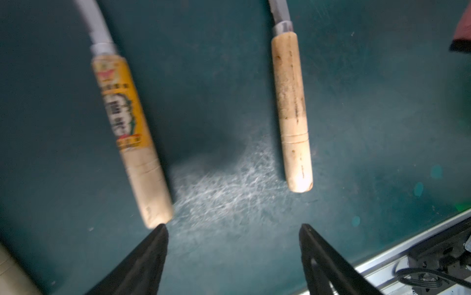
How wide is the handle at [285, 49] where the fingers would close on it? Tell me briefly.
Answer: The estimated width of the handle at [285, 49] is 0.022 m.
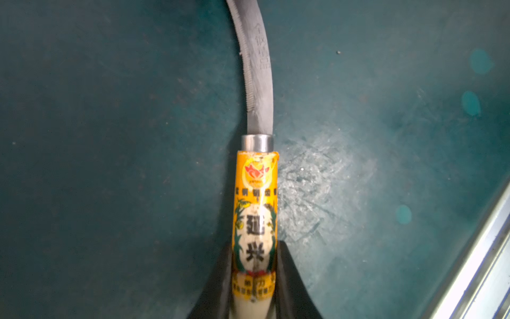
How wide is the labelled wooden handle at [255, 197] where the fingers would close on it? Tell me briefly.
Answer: The estimated width of the labelled wooden handle at [255, 197] is 0.019 m.
